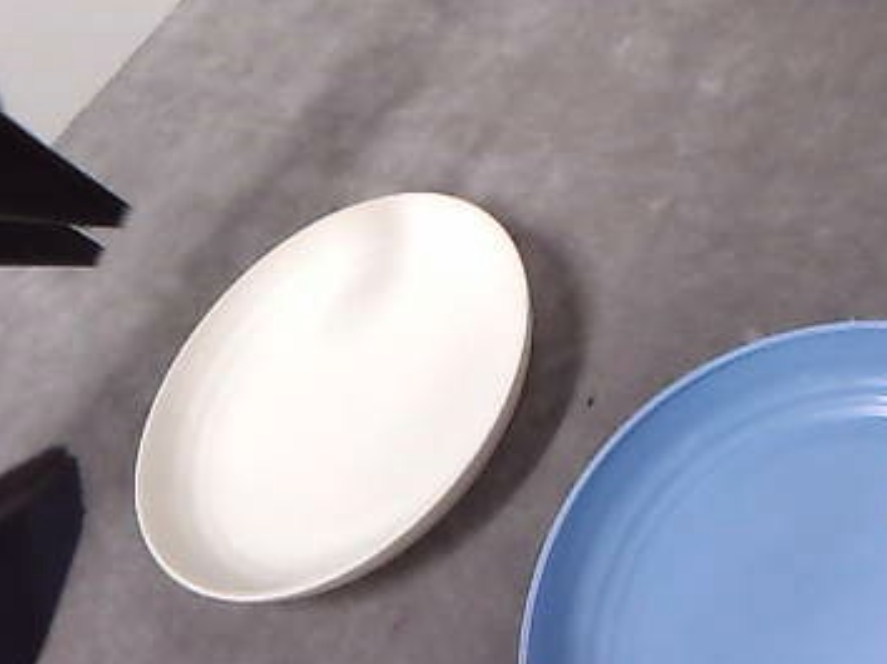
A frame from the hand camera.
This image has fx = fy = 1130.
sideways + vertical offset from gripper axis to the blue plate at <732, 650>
7.2 cm to the right, 17.7 cm down
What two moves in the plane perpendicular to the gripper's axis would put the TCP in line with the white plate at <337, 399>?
6.9 cm to the left, 18.7 cm down
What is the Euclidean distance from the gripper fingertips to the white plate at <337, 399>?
38.6 cm
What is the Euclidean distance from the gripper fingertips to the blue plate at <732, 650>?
25.4 cm
